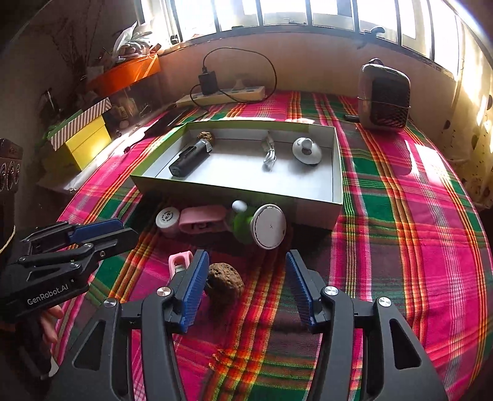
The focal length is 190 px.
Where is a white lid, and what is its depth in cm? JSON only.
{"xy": [267, 226], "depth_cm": 13.9}
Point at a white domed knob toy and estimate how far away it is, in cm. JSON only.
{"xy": [307, 150], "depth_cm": 22.0}
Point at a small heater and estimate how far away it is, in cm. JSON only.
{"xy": [384, 93], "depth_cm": 22.3}
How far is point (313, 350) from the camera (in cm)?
10.0
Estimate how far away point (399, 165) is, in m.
0.213
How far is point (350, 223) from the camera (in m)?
0.165
